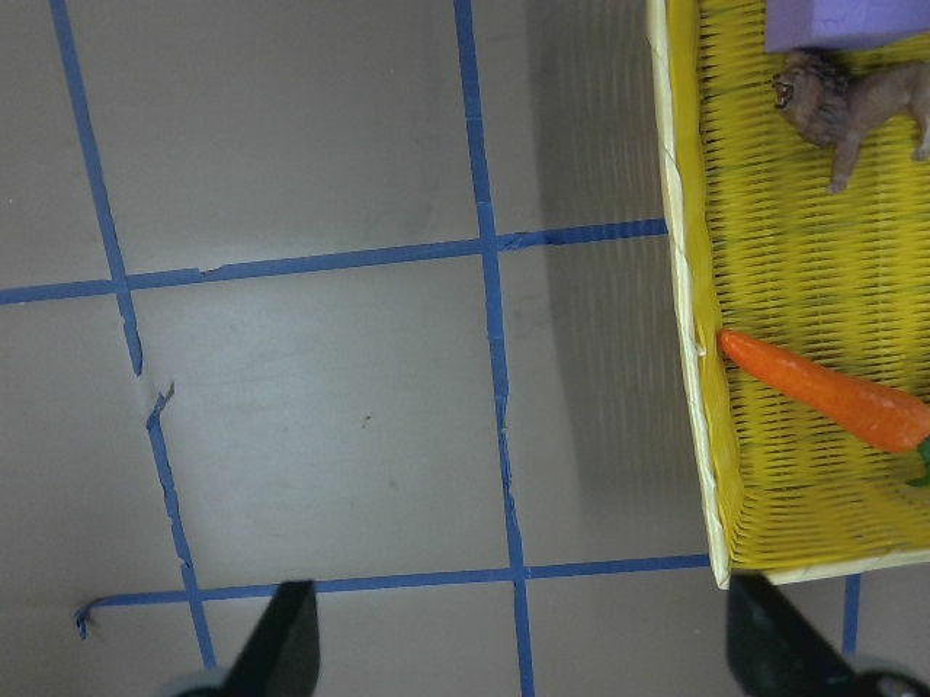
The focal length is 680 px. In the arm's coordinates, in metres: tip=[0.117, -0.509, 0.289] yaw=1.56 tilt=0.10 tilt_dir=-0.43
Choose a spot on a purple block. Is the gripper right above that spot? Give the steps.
Purple block: at (795, 22)
Spot straight below the gripper: (507, 352)
Error right in the picture ≈ 0.148 m
Error up in the picture ≈ 0.182 m
Picture right, in the arm's axes = (cos(yaw), sin(yaw)) = (cos(1.56), sin(1.56)) = (0.011, 1.000)
Picture up, in the arm's axes = (-sin(yaw), cos(yaw)) = (-1.000, 0.011)
Move = error right × picture right + error up × picture up = 0.148 × (0.011, 1.000) + 0.182 × (-1.000, 0.011) = (-0.180, 0.150) m
Goal = tip + move = (0.117, -0.509) + (-0.180, 0.150) = (-0.063, -0.359) m
Length of the move = √((-0.180)² + 0.150²) = 0.234 m
Lined up (within 0.02 m)? 0.234 ≥ 0.02, so no
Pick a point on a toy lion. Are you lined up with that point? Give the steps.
Toy lion: at (834, 108)
Spot straight below the gripper: (507, 352)
Error right in the picture ≈ 0.176 m
Error up in the picture ≈ 0.141 m
Picture right, in the arm's axes = (cos(yaw), sin(yaw)) = (cos(1.56), sin(1.56)) = (0.011, 1.000)
Picture up, in the arm's axes = (-sin(yaw), cos(yaw)) = (-1.000, 0.011)
Move = error right × picture right + error up × picture up = 0.176 × (0.011, 1.000) + 0.141 × (-1.000, 0.011) = (-0.139, 0.178) m
Goal = tip + move = (0.117, -0.509) + (-0.139, 0.178) = (-0.022, -0.331) m
Length of the move = √((-0.139)² + 0.178²) = 0.226 m
Lined up (within 0.02 m)? 0.226 ≥ 0.02, so no
